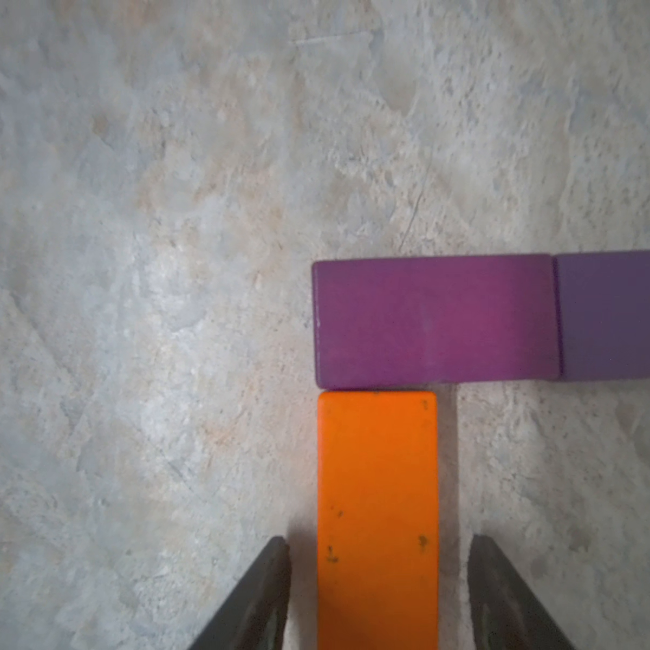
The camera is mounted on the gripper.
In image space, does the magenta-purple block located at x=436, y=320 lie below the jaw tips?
no
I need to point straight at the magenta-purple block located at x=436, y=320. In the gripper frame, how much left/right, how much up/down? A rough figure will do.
right by 14mm and up by 52mm
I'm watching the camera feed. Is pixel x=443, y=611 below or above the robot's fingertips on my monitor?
below
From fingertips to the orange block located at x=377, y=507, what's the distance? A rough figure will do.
17mm
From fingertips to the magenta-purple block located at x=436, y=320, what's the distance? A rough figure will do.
58mm
